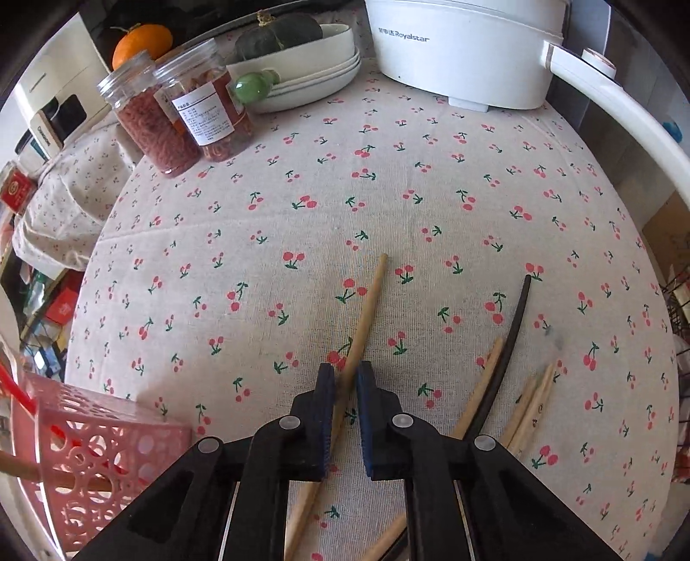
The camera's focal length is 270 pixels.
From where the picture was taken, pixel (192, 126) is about 16.5cm away.
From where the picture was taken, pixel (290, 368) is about 13.3cm away.
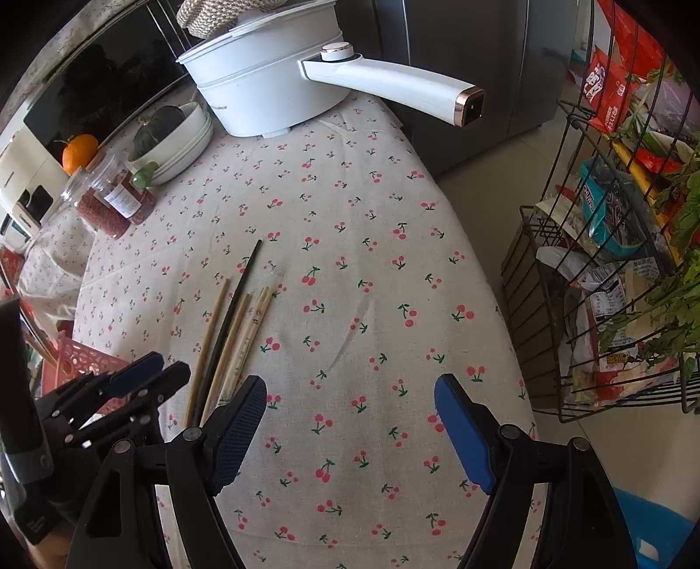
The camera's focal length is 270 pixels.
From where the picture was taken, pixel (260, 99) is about 25.0cm away.
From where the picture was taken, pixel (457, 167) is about 61.7cm away.
